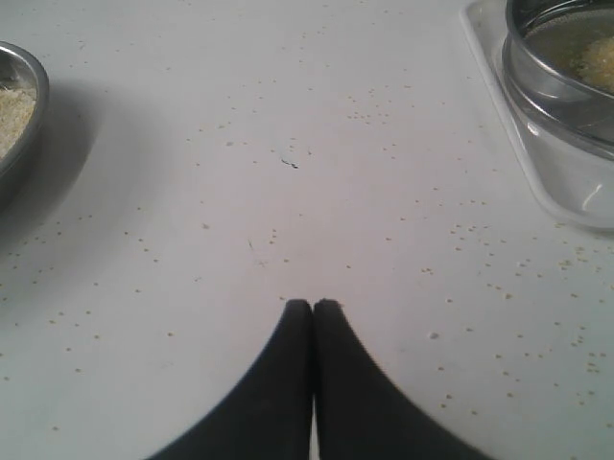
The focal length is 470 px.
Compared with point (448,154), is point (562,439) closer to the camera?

Yes.

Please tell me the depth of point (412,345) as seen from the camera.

9.2 in.

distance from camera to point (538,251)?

10.5 in.

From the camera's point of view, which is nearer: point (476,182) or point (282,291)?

Point (282,291).

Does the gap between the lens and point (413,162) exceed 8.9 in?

Yes.

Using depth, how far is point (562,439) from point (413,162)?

7.0 in.

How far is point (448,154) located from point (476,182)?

1.2 in.

